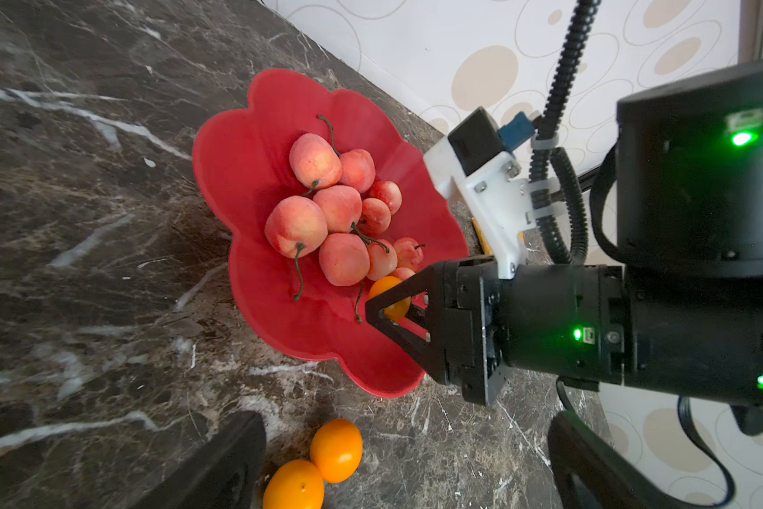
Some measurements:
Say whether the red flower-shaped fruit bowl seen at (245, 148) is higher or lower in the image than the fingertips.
higher

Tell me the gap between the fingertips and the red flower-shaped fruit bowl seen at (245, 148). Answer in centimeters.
19.1 centimetres

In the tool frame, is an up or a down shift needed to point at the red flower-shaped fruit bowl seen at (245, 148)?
up

